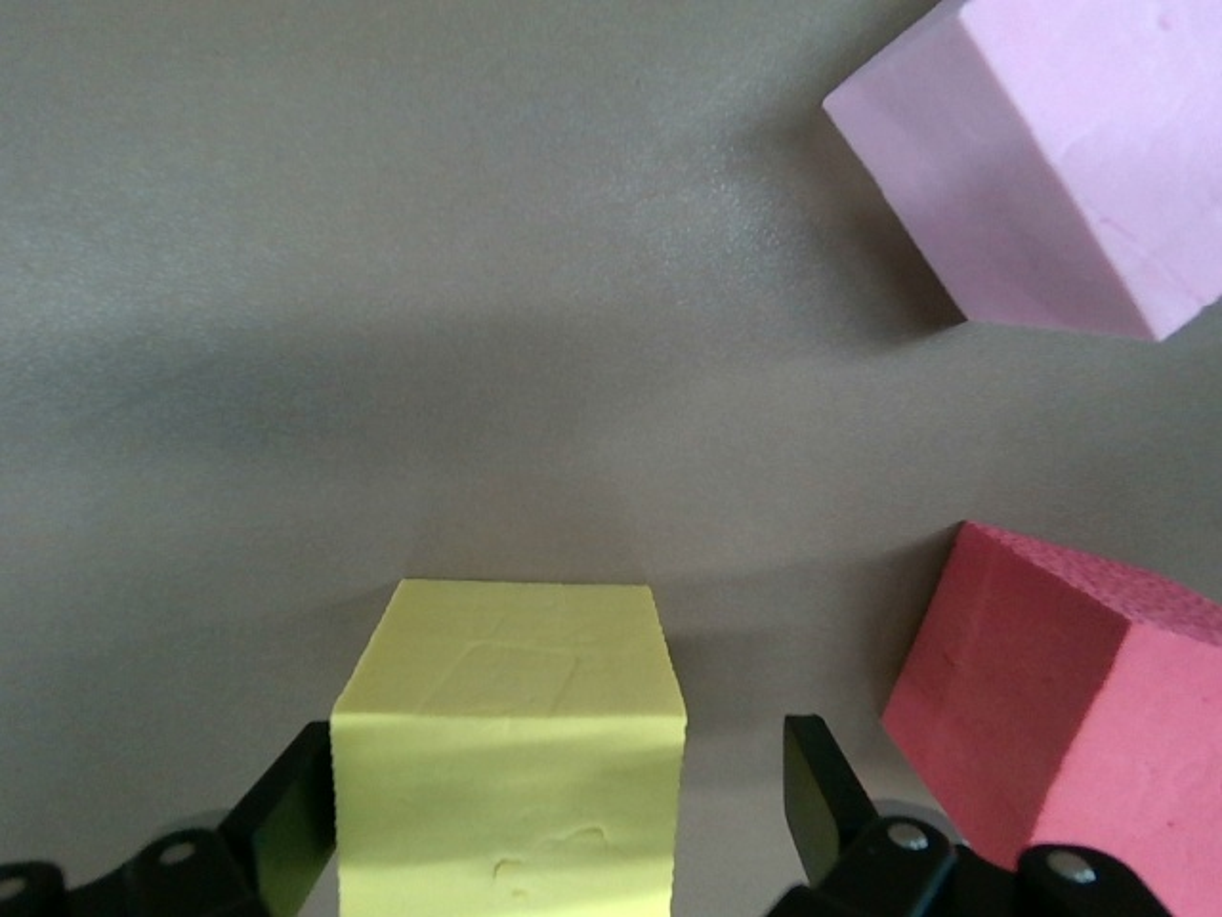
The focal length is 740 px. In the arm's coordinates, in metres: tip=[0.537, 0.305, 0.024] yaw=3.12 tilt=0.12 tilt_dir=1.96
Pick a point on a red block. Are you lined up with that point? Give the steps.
Red block: pixel (1070, 688)
Going straight down, the gripper lands at: (567, 730)
Offset right in the picture ~ 0.100 m
Offset up in the picture ~ 0.018 m
Picture right, in the arm's axes = (cos(yaw), sin(yaw)) = (cos(3.12), sin(3.12)) = (-1.000, 0.022)
Picture up, in the arm's axes = (-sin(yaw), cos(yaw)) = (-0.022, -1.000)
Move = offset right * picture right + offset up * picture up = 0.100 * (-1.000, 0.022) + 0.018 * (-0.022, -1.000) = (-0.100, -0.016) m
New position = tip + move = (0.537, 0.305) + (-0.100, -0.016) = (0.437, 0.289) m
Distance to move = sqrt((-0.100)**2 + (-0.016)**2) = 0.101 m
Lined up (within 0.02 m)? 0.101 >= 0.02, so no
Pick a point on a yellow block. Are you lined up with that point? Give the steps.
Yellow block: pixel (505, 755)
Going straight down, the gripper lands at: (567, 730)
Offset right in the picture ~ -0.010 m
Offset up in the picture ~ 0.017 m, ignoring height (the point only appears below the landing spot because of the viewpoint)
Picture right, in the arm's axes = (cos(yaw), sin(yaw)) = (cos(3.12), sin(3.12)) = (-1.000, 0.022)
Picture up, in the arm's axes = (-sin(yaw), cos(yaw)) = (-0.022, -1.000)
Move = offset right * picture right + offset up * picture up = -0.010 * (-1.000, 0.022) + 0.017 * (-0.022, -1.000) = (0.010, -0.017) m
New position = tip + move = (0.537, 0.305) + (0.010, -0.017) = (0.547, 0.288) m
Distance to move = sqrt(0.010**2 + (-0.017)**2) = 0.01972 m
Lined up (within 0.02 m)? 0.01972 < 0.02, so yes
